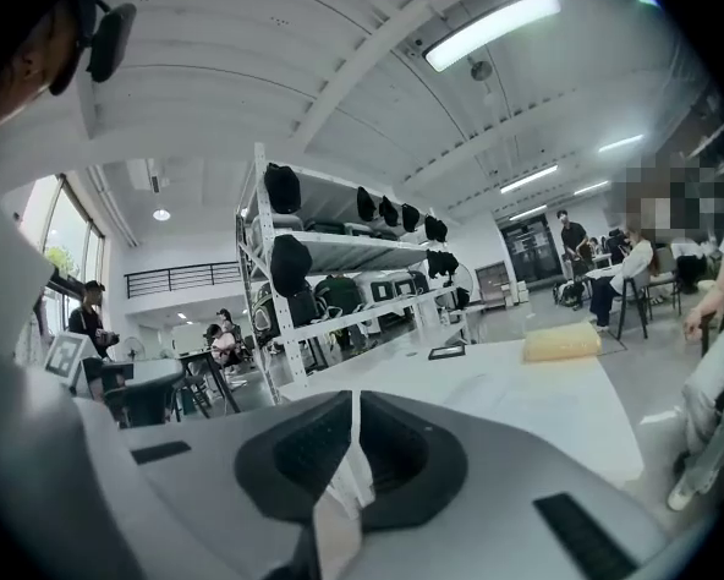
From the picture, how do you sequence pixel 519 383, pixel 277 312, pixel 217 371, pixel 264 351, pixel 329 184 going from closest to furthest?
pixel 519 383 → pixel 277 312 → pixel 264 351 → pixel 329 184 → pixel 217 371

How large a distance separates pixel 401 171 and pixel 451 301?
2211 mm

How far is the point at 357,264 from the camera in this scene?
1658 millimetres

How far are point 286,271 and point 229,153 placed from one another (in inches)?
63.34

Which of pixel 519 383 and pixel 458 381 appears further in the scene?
pixel 458 381

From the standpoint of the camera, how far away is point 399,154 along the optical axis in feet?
7.223

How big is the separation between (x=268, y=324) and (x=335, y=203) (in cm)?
96.6

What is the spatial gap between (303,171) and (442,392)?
116.3cm

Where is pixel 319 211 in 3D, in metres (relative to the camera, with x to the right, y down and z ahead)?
(-0.315, -0.599, 1.318)

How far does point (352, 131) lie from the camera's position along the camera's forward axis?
1.683m

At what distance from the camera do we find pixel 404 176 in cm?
273.4

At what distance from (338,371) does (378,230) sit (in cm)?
117.7

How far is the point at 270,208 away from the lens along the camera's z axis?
73.1 centimetres

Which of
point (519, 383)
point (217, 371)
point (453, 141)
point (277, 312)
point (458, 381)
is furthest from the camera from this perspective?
point (453, 141)

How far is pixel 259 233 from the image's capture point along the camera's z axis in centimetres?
85.7

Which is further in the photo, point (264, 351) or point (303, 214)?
point (303, 214)

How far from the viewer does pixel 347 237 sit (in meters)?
0.987

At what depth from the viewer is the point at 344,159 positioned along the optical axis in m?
2.080

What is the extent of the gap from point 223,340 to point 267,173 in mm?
2785

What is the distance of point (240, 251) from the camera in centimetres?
110.0

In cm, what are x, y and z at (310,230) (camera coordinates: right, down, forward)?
(-30.6, -35.4, 104.6)

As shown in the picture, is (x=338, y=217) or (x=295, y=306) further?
(x=338, y=217)

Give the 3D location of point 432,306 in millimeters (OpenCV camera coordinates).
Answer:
(948, 218, 2392)
